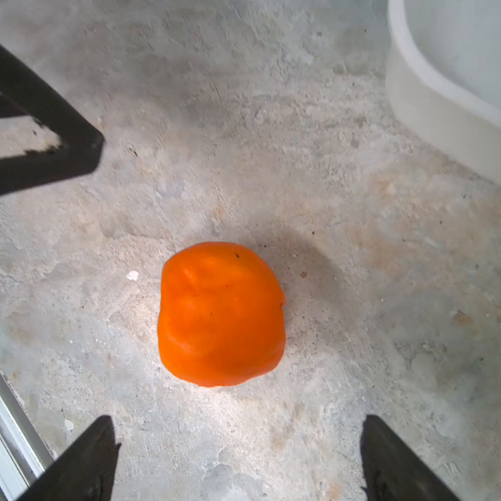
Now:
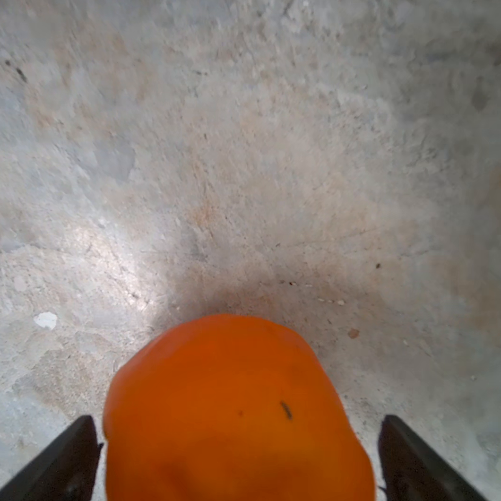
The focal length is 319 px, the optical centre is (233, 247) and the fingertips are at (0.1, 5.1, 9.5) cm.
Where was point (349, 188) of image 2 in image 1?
[293, 192]
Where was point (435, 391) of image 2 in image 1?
[359, 310]
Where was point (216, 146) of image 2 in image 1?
[224, 177]
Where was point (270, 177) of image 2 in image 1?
[251, 190]
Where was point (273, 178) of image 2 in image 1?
[253, 190]
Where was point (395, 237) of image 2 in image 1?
[321, 216]
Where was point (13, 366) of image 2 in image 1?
[112, 304]
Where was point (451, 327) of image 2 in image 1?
[362, 267]
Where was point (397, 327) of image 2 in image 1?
[329, 269]
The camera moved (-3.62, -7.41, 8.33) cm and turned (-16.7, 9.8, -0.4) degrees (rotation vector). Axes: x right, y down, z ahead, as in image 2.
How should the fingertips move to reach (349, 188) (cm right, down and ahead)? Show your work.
Same point in image 1: (293, 192)
Lens distortion: small
Without the rotation = (293, 192) rotated by (16.7, -9.8, 0.4) degrees = (241, 90)
Shift in x = 241 − 349 = -108 px
Pixels from centre = 241 − 233 = 8 px
Depth = (focal length × move right − pixels from centre × move ahead) ÷ shift = (319 × (-3.62) − 8 × 8.33) ÷ (-108) = (-1154.78 − 66.64) ÷ (-108) = -1221.42 ÷ (-108) = 11.3 cm
Right of the camera ≈ 4.1 cm
Down from the camera ≈ -1.9 cm
From the fingertips = (right, down, depth) − fingertips = (4.1, -1.9, 11.3) − (0.1, 5.1, 9.5) = (4.0, -7.0, 1.8) cm
Is that point where the fingertips would close? no
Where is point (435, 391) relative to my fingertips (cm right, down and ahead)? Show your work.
Same point in image 1: (359, 310)
Lens distortion: small
Without the rotation = (359, 310) rotated by (16.7, -9.8, 0.4) degrees = (298, 216)
Shift in y = 216 − 391 = -175 px
Pixels from centre = 216 − 247 = -31 px
Depth = (focal length × move down − pixels from centre × move ahead) ÷ shift = (319 × (-7.41) − (-31) × 8.33) ÷ (-175) = (-2363.79 − (-258.23)) ÷ (-175) = -2105.56 ÷ (-175) = 12.0 cm
Right of the camera ≈ 7.6 cm
Down from the camera ≈ 5.0 cm
From the fingertips = (right, down, depth) − fingertips = (7.6, 5.0, 12.0) − (0.1, 5.1, 9.5) = (7.5, -0.1, 2.5) cm
Is that point where the fingertips would close? no
